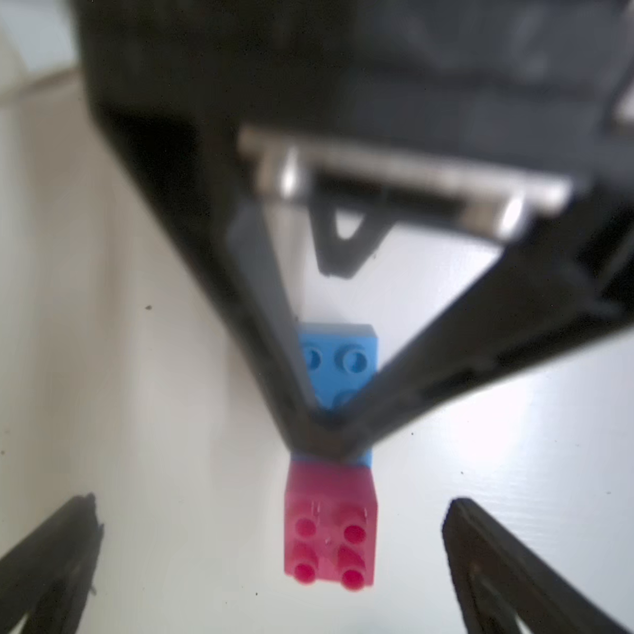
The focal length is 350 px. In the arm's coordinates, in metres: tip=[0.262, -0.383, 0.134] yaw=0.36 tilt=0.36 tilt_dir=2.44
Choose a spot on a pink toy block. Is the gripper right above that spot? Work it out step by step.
Pink toy block: at (331, 505)
Spot straight below the gripper: (306, 375)
Gap right in the image ≈ 0.015 m
Gap up in the image ≈ -0.010 m
Image right, in the arm's axes = (cos(yaw), sin(yaw)) = (cos(0.36), sin(0.36)) = (0.936, 0.352)
Image up, in the arm's axes = (-sin(yaw), cos(yaw)) = (-0.352, 0.936)
Move = gap right * image right + gap up * image up = 0.015 * (0.936, 0.352) + (-0.010) * (-0.352, 0.936) = (0.018, -0.004) m
Target = tip + move = (0.262, -0.383) + (0.018, -0.004) = (0.280, -0.387) m
Distance to move = sqrt(0.018^2 + (-0.004)^2) = 0.018 m
Lined up (within 0.02 m)? 0.018 < 0.02, so yes
